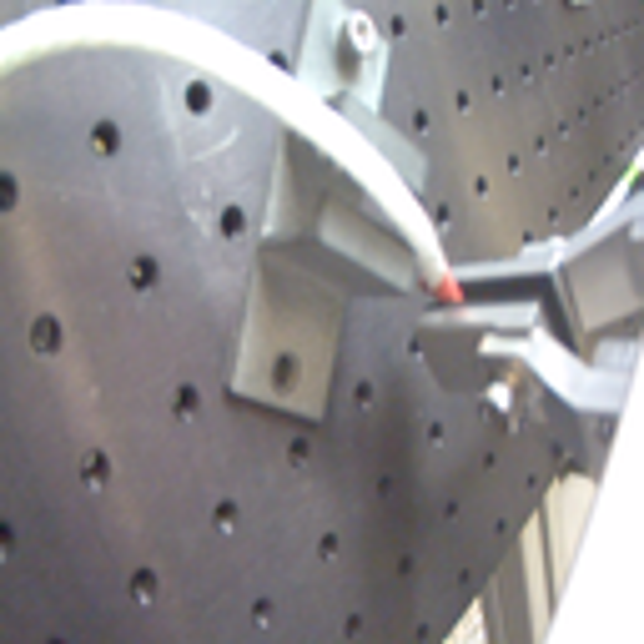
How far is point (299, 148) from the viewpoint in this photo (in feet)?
0.429

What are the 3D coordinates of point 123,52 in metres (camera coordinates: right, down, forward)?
(-0.047, -0.048, 0.111)

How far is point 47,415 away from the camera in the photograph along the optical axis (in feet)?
0.340

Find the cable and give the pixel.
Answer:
(304, 113)

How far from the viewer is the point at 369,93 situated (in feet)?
0.499

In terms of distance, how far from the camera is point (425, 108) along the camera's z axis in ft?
0.564

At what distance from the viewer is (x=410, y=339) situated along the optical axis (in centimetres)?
16.9

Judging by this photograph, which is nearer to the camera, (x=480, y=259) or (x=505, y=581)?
(x=480, y=259)

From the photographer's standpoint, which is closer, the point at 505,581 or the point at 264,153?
the point at 264,153

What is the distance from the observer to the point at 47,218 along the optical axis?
0.337 feet

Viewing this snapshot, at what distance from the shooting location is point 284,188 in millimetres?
133

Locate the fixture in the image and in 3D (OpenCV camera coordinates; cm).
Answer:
(304, 289), at (-0.6, -0.7, 14.0)

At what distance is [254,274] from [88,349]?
0.043m

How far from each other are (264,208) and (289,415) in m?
0.042

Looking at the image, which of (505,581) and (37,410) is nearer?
(37,410)

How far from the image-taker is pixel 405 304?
0.549 feet

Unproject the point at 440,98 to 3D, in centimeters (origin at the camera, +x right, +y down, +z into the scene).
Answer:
(4.0, -6.0, 17.7)

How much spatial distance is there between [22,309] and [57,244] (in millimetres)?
13

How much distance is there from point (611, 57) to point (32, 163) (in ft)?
1.010
